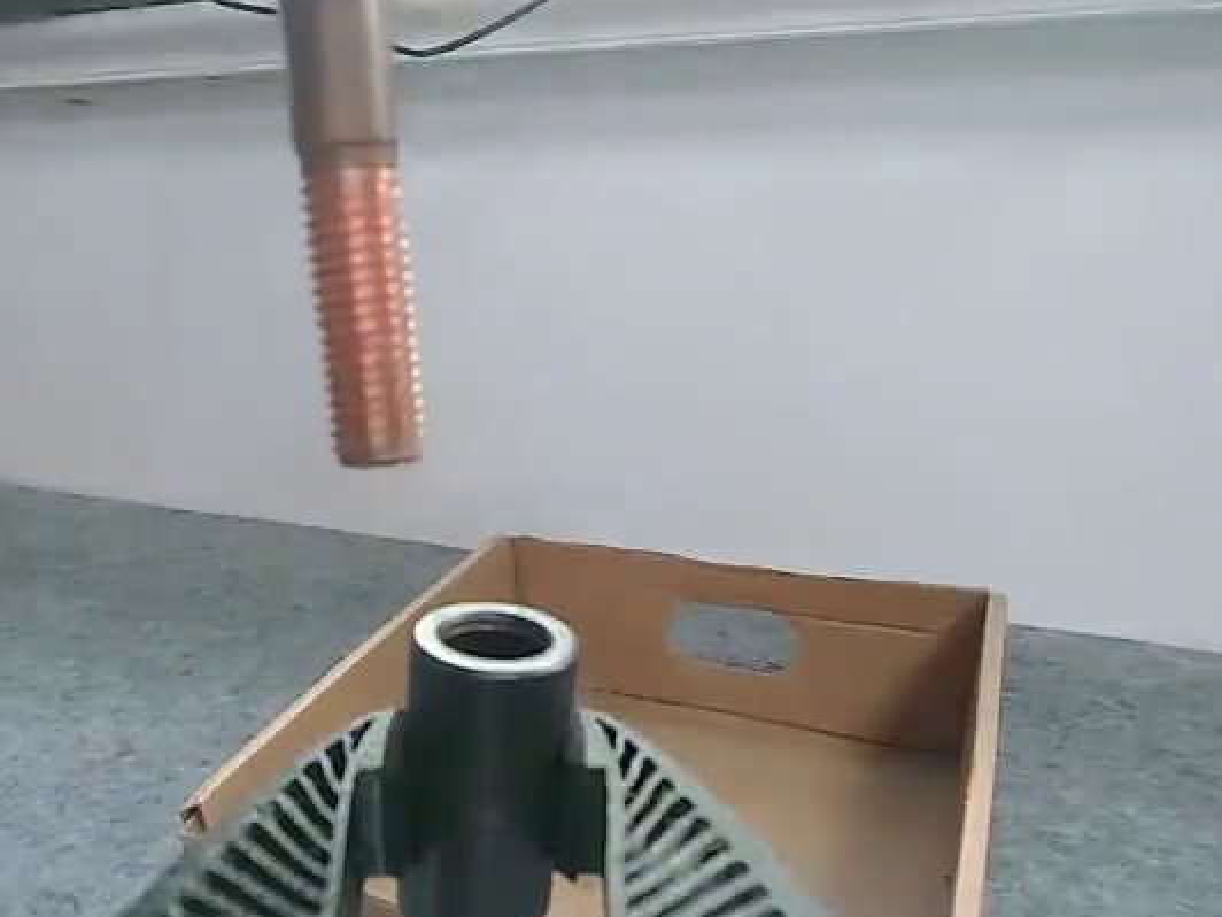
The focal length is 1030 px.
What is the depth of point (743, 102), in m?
0.432
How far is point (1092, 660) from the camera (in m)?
0.437
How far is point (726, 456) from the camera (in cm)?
49.3
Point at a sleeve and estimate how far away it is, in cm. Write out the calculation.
Location: (490, 766)
Opposite edges: (387, 774), (577, 774)
Span in pixels = 577 - 387 = 190 px
True span ≈ 2.1 cm
Depth = focal length × true span / span in pixels = 1030 × 2.1 / 190 = 11.4 cm
